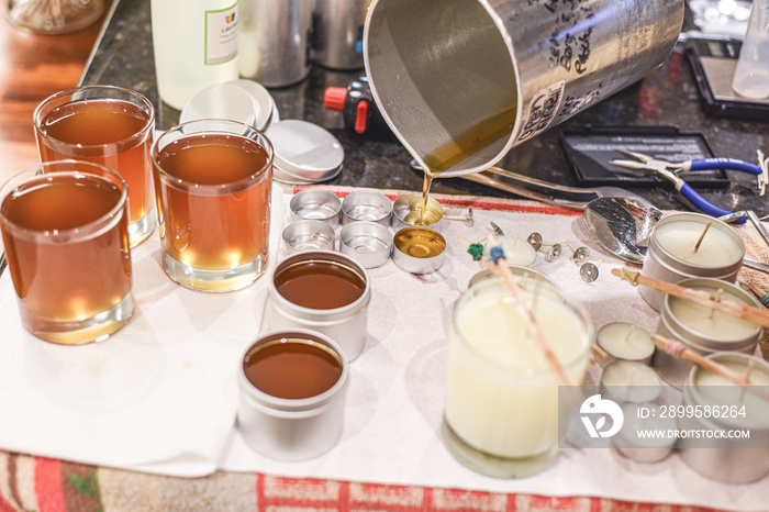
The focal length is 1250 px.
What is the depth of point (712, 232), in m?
0.804
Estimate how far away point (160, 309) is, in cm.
76.2
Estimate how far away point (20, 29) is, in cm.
115.0
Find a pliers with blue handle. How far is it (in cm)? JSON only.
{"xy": [687, 166], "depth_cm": 93.7}
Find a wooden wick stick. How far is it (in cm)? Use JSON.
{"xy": [524, 313], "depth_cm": 65.8}
